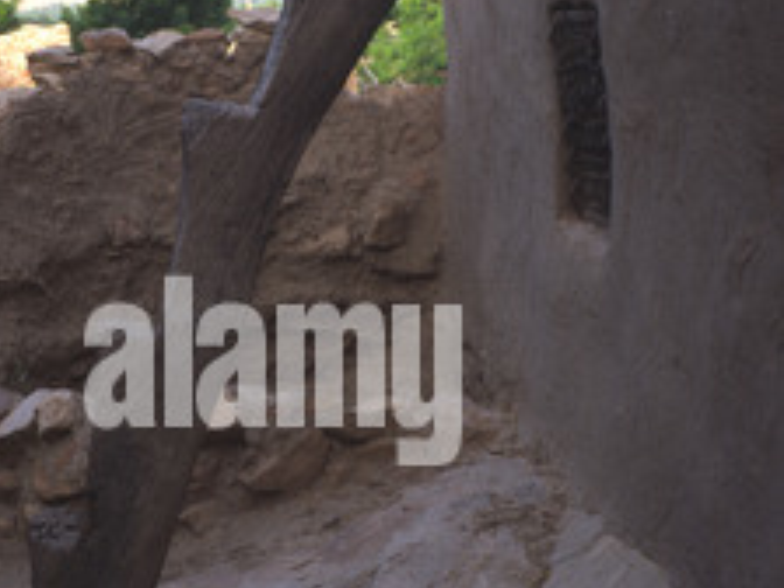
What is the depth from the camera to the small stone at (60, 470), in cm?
524.2
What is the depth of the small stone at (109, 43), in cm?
587.1
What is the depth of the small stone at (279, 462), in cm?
518.8
